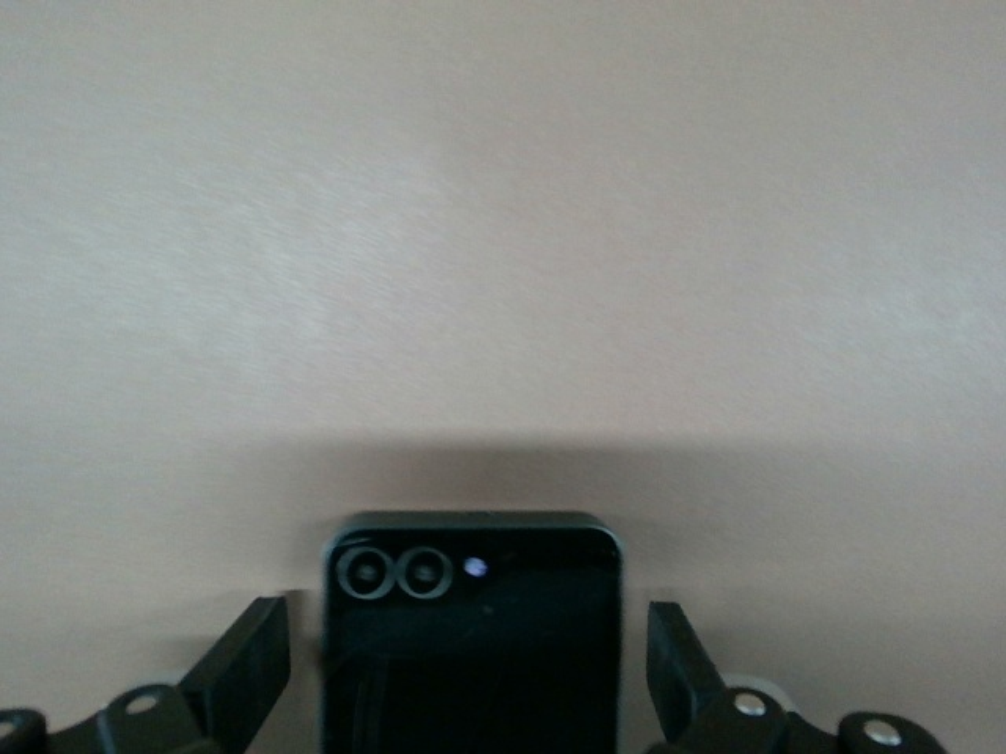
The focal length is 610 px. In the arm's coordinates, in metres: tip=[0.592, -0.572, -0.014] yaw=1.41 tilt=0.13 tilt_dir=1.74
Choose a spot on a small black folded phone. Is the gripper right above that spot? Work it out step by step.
Small black folded phone: at (472, 644)
Where the gripper would land: (469, 614)
Error right in the image ~ -0.001 m
Error up in the image ~ 0.004 m
Image right, in the arm's axes = (cos(yaw), sin(yaw)) = (cos(1.41), sin(1.41)) = (0.160, 0.987)
Image up, in the arm's axes = (-sin(yaw), cos(yaw)) = (-0.987, 0.160)
Move = error right * image right + error up * image up = -0.001 * (0.160, 0.987) + 0.004 * (-0.987, 0.160) = (-0.004, 0.000) m
New position = tip + move = (0.592, -0.572) + (-0.004, 0.000) = (0.588, -0.572) m
Length of the move = sqrt((-0.004)**2 + 0.000**2) = 0.004 m
Lined up (within 0.02 m)? 0.004 < 0.02, so yes
